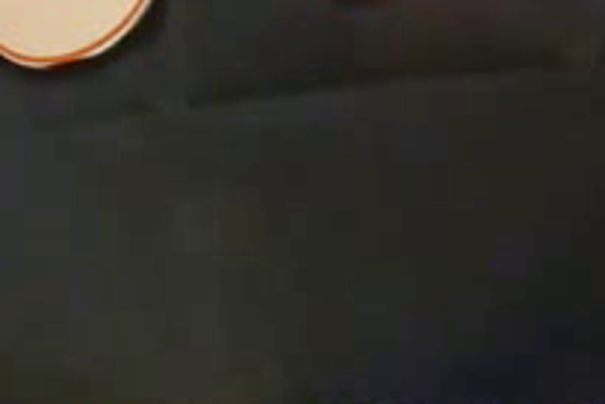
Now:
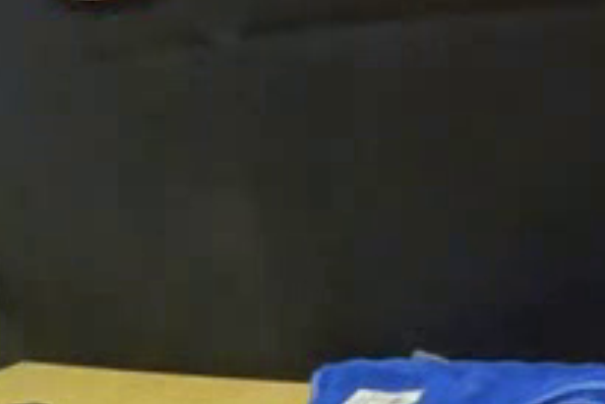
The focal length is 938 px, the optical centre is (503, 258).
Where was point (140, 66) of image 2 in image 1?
[89, 136]
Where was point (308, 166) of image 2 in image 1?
[259, 231]
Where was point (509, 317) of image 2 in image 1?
[463, 379]
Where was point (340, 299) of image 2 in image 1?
[297, 364]
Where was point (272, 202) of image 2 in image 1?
[225, 267]
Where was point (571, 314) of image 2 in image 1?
[524, 371]
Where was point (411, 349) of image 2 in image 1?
out of view
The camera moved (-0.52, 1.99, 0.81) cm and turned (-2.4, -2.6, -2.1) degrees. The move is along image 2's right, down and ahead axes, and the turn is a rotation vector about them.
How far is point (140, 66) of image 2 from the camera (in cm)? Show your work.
Same point in image 1: (89, 136)
Lens distortion: too large to triangulate
Depth ~ 71.3 cm
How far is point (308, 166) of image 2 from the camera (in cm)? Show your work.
Same point in image 1: (259, 231)
Lens distortion: too large to triangulate
Depth ~ 68.0 cm
